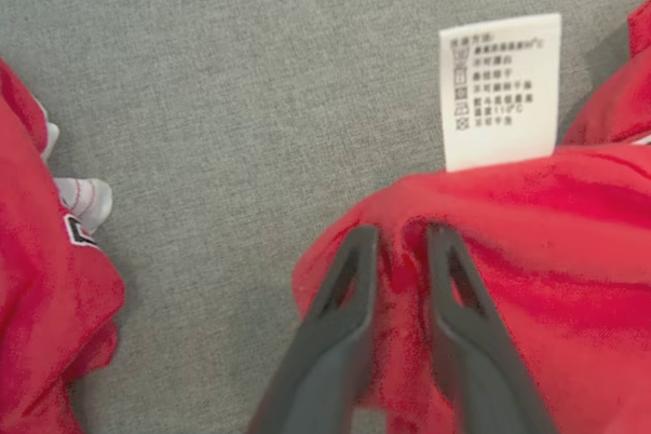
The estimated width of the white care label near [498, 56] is 2.6 centimetres.
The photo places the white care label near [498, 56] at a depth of 11.3 centimetres.
